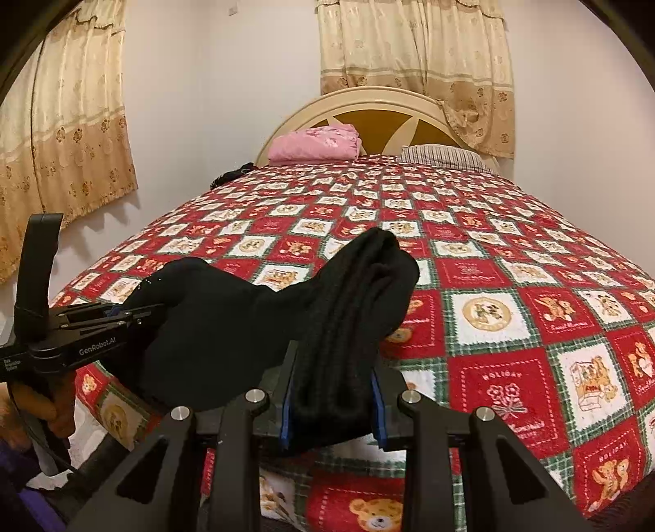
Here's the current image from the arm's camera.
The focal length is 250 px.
> Could you figure out which of the spot at pixel (x=404, y=123) and the bedspread at (x=507, y=393) is farther away?
The spot at pixel (x=404, y=123)
> Need the closer of the spot at pixel (x=199, y=89) and the spot at pixel (x=381, y=170) to the camera.
The spot at pixel (x=381, y=170)
